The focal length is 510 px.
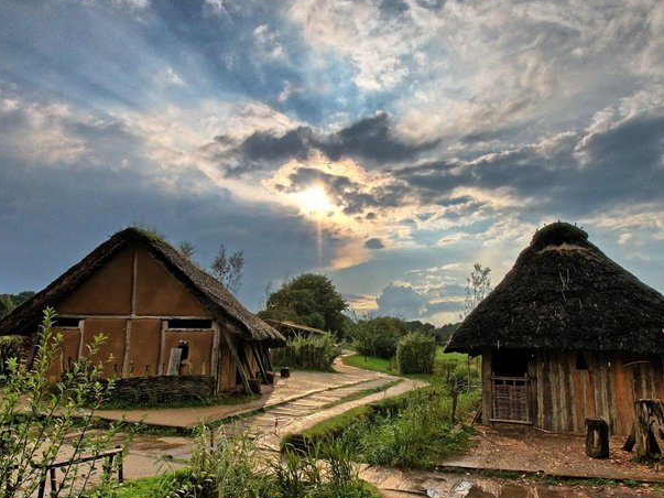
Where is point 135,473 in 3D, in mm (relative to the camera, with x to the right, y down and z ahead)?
(-2737, 3133, 7166)

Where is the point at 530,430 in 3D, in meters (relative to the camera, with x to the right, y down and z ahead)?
(4.64, 4.24, 11.81)

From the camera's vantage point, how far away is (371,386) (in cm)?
1876

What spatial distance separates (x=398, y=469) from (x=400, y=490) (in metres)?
1.17

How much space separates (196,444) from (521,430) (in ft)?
27.9

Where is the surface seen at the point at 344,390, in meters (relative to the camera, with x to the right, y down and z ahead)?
(0.42, 4.81, 17.25)

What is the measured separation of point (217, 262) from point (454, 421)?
32180mm

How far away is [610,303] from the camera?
1183cm

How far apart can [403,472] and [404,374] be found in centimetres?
1788

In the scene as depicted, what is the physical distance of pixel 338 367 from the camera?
2737 centimetres

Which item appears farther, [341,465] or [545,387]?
[545,387]

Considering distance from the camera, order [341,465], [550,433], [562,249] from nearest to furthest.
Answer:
[341,465] → [550,433] → [562,249]

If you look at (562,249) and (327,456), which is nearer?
(327,456)

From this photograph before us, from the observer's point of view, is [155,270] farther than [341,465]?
Yes

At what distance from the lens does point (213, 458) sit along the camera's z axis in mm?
5906

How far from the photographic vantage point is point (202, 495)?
5.83 metres

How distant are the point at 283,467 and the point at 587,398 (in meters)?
8.25

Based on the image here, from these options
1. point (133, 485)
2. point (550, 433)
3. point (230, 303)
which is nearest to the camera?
point (133, 485)

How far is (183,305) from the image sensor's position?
1447 centimetres

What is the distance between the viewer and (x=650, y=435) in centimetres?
905

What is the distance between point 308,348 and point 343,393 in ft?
29.9

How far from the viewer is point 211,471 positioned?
19.2 ft

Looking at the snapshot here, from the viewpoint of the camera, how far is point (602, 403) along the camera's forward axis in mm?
11437
